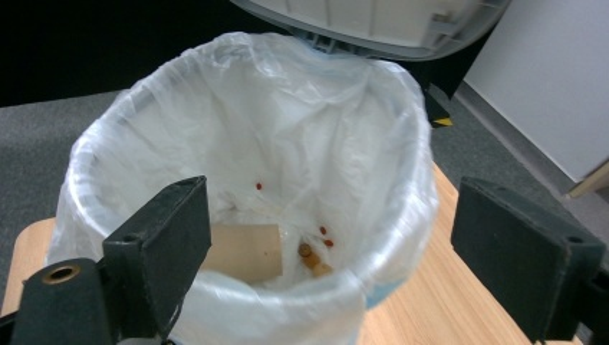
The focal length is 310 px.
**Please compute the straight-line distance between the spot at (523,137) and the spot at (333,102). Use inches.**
58.3

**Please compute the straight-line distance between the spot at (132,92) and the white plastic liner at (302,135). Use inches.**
5.9

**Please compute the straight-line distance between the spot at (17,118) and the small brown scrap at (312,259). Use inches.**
61.6

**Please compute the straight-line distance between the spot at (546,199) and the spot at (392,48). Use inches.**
55.8

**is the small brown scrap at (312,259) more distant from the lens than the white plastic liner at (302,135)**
yes

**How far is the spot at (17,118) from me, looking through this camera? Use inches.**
51.4

